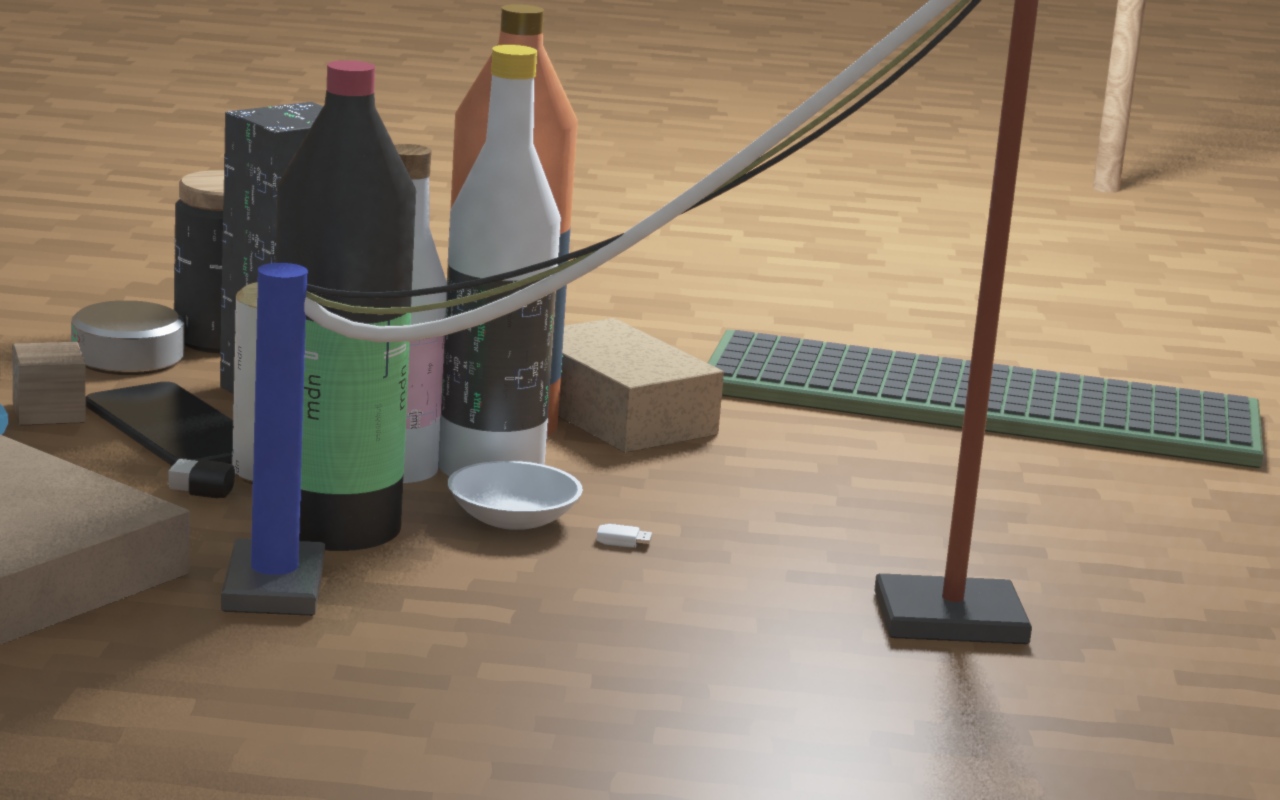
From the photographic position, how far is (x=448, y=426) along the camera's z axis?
1813mm

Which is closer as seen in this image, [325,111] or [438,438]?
[325,111]

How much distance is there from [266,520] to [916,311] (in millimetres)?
842

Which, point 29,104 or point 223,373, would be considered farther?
point 29,104

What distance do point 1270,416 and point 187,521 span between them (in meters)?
0.912

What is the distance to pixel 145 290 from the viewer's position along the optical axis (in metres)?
2.170

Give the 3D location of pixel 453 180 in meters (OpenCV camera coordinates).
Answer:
(-0.134, -0.157, 1.859)

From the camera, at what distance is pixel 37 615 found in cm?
153.4

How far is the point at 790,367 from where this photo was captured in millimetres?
2049

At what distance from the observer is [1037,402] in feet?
6.603

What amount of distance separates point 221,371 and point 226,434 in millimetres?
121

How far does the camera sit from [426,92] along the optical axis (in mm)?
2925

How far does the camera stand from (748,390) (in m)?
2.017

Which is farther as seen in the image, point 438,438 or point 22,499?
point 438,438

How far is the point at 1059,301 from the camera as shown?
2333mm

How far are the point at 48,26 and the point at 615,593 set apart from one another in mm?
1710

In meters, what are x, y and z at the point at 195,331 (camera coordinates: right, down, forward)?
(-0.347, -0.054, 2.024)
